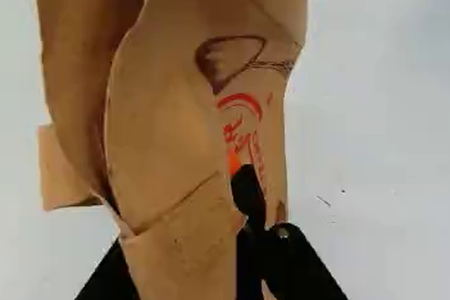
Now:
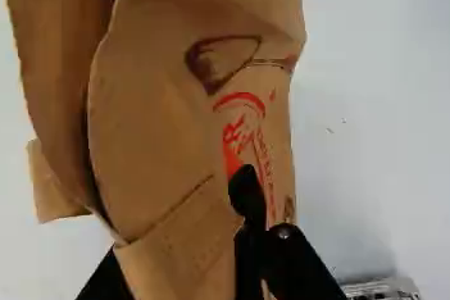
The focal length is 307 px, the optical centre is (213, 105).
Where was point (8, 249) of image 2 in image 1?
out of view
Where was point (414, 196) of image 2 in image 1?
[442, 287]
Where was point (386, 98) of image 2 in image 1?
[387, 156]
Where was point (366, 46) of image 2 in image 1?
[354, 95]
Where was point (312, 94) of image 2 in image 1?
[297, 154]
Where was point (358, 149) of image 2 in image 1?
[362, 225]
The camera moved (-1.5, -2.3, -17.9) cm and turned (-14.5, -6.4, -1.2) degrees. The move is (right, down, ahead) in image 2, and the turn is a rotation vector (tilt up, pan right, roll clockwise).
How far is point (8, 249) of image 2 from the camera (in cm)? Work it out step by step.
Same point in image 1: out of view, so can't triangulate
Depth ≈ 95.7 cm
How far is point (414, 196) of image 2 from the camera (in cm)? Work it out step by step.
Same point in image 1: (442, 287)
Lens distortion: small
Corrected for the turn = (442, 287) rotated by (14.5, 6.4, 1.2) degrees = (466, 210)
Parallax in x = 466 - 414 = 52 px
Pixels from centre = 466 - 213 = 253 px
Depth = (focal length * move right - pixels from centre * move ahead) / parallax = (307 * (-1.5) - 253 * (-17.9)) / 52 = (-460.5 - (-4528.7)) / 52 = 4068.2 / 52 = 78.2 cm
